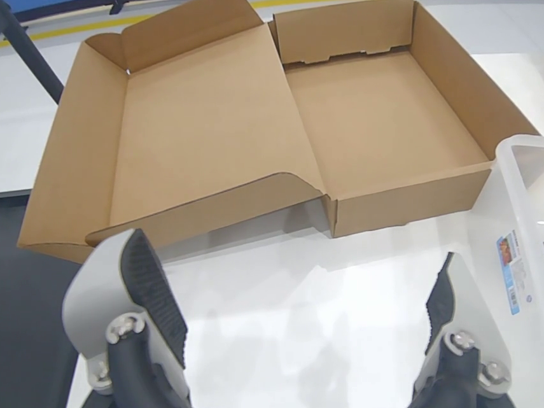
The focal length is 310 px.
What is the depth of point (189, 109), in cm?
33.1
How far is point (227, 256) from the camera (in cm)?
29.5
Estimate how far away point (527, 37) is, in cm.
126.3
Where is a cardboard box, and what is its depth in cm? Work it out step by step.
Pixel: (182, 130)
Edge pixels: (50, 134), (500, 90)
Size in the image = sqrt((500 - 50)^2 + (134 - 90)^2) = 452 px
Actual size: about 43.9 cm
Distance = focal length * actual size / size in the image = 310 * 43.9 / 452 = 30.1 cm
